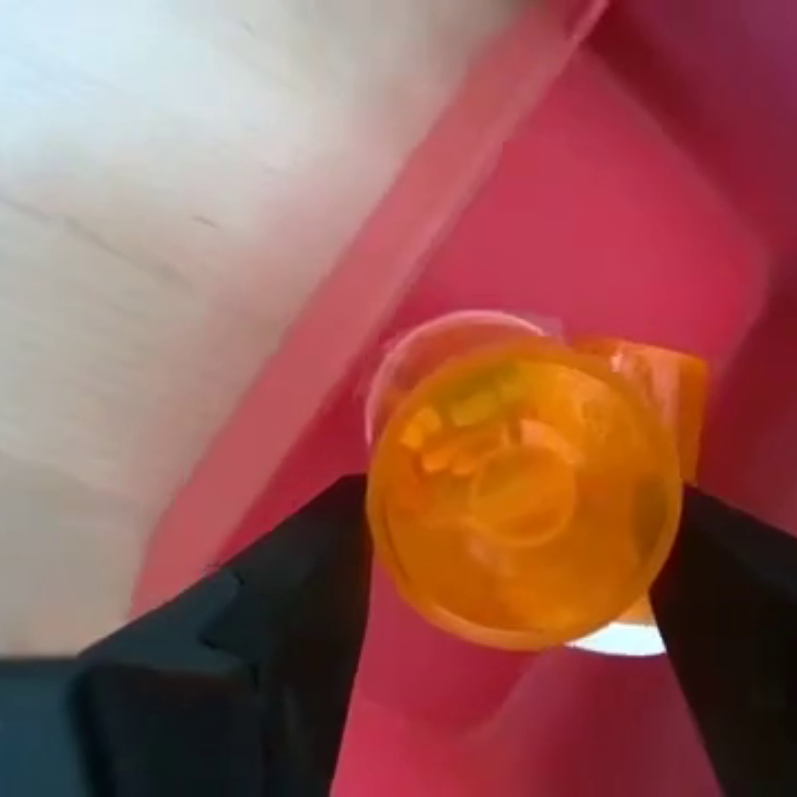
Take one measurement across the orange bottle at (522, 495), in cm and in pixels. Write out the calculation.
True size: about 3.8 cm
Endpoints: (481, 645), (565, 344)
Apparent size = sqrt((565 - 481)^2 + (645 - 344)^2) = 313 px
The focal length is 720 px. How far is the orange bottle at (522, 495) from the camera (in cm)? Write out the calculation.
Depth = focal length * true size / apparent size = 720 * 3.8 / 313 = 8.7 cm
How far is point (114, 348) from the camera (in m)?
0.15
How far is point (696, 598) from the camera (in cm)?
8.3
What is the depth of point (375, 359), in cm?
17.0
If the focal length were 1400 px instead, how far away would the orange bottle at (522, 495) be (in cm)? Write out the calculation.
Depth = focal length * true size / apparent size = 1400 * 3.8 / 313 = 17.0 cm
